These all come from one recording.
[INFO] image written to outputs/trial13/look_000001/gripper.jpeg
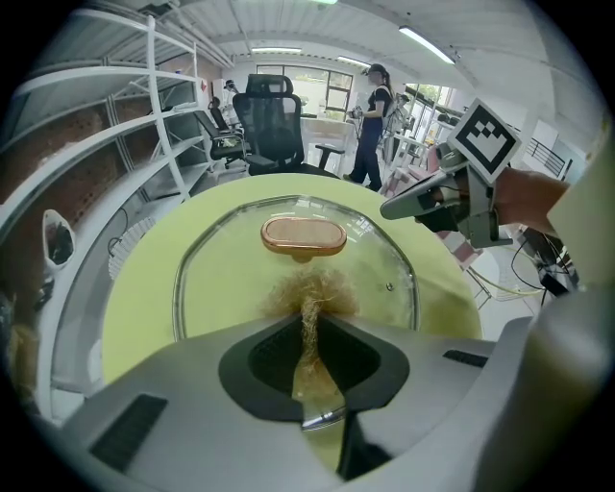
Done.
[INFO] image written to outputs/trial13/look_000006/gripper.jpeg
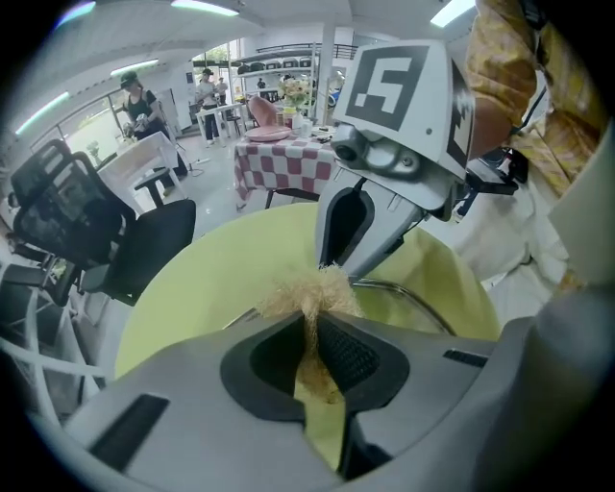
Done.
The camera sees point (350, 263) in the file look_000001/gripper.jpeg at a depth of 0.191 metres.
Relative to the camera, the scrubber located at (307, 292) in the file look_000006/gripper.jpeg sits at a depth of 0.118 metres.
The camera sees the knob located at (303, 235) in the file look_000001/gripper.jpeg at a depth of 0.120 metres.
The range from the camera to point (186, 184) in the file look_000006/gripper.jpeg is 1.568 metres.
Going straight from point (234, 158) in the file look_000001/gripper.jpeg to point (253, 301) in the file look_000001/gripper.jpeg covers 2.839 metres.
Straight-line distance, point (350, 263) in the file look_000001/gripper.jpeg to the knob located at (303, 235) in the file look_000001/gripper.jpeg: 0.101 metres.
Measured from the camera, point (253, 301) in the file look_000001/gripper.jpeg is 0.146 metres away.
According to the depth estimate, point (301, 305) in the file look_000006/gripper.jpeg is 0.114 metres from the camera.
